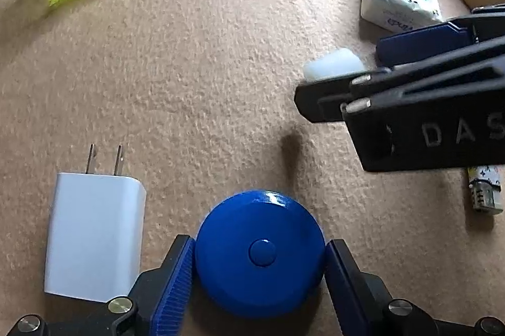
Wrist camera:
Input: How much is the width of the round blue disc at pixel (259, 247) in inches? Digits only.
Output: 1.8
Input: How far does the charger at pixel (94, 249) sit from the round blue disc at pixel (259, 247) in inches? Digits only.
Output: 2.3
